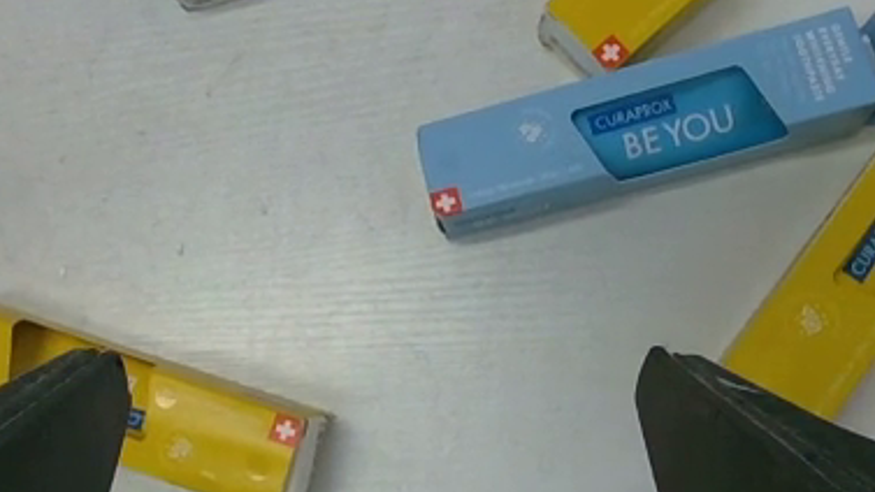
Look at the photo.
Input: Would tapping the yellow toothpaste carton near x=808, y=346 from the right move it closer to the middle of the image?
Output: yes
Input: If the image were rotated by four quarter turns, would the yellow toothpaste carton near x=808, y=346 sit on the right or left?
Output: right
